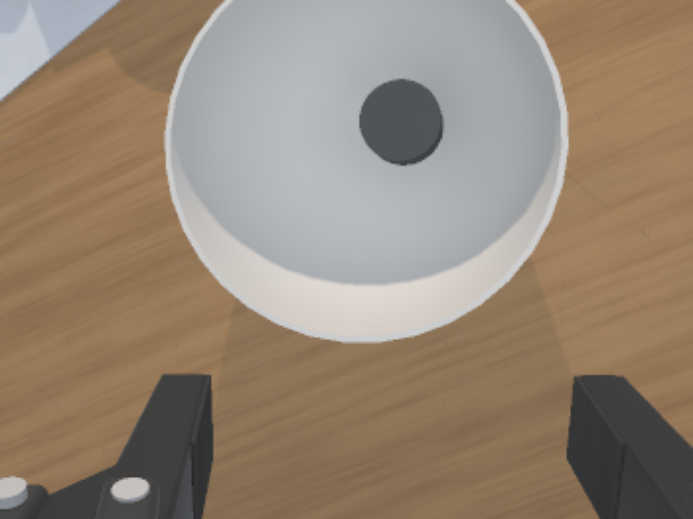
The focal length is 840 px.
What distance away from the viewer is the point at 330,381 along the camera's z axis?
48.8 cm

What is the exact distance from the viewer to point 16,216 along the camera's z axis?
1.694 ft

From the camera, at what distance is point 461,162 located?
1.535ft

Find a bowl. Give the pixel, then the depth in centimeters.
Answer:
[310,168], 48.3 centimeters

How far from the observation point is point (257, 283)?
436 mm

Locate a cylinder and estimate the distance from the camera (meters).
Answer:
(401,121), 0.447 meters

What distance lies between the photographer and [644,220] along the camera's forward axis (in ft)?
1.511
